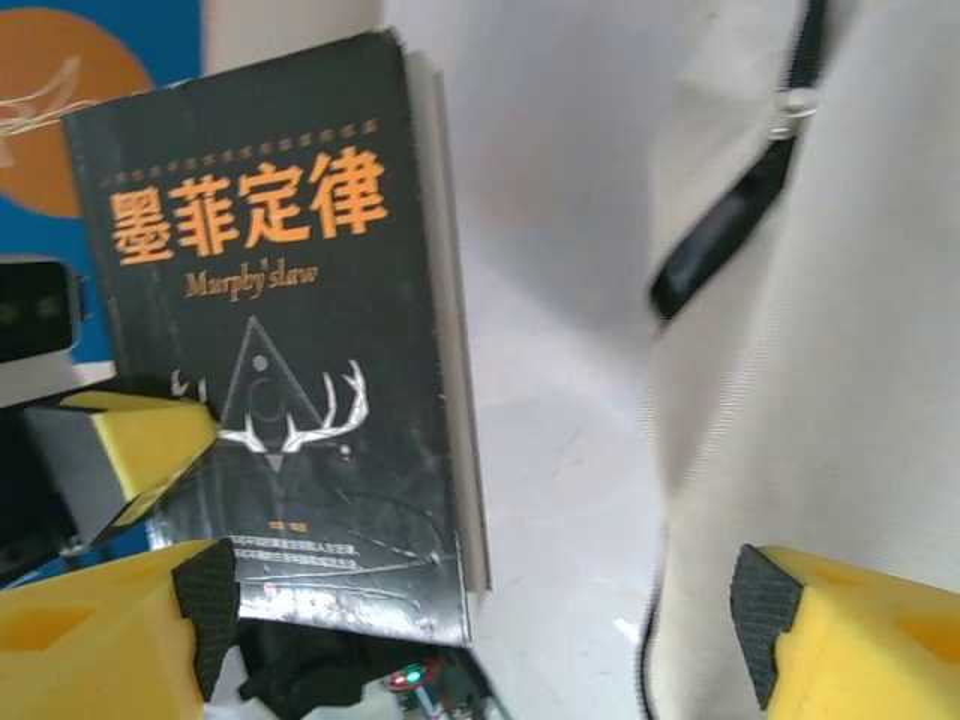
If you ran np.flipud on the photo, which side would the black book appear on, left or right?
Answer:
Left.
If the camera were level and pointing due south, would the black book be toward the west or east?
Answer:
East.
